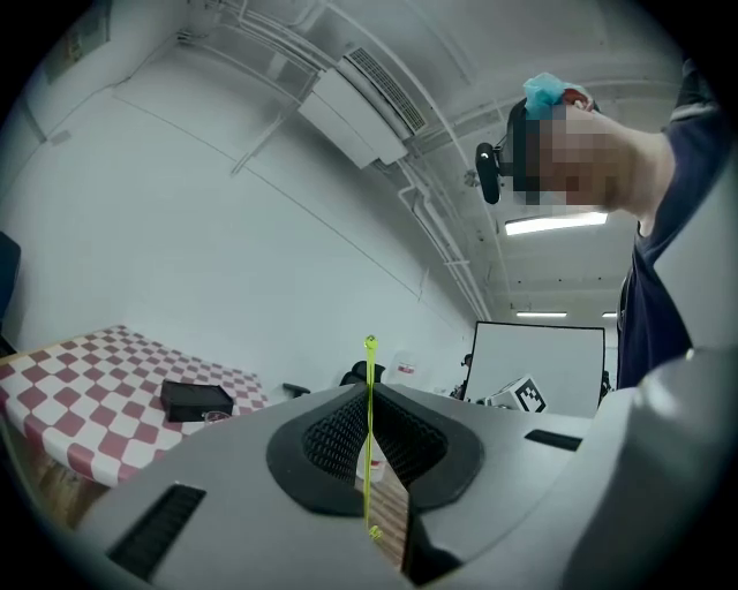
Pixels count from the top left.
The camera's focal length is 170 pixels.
The surface at (359, 221) appears at a camera distance of 6 feet.
From where the picture was taken, the surface at (279, 373) is about 4 feet away.
Along the camera's viewing axis, the surface at (348, 318) is 5 feet out.
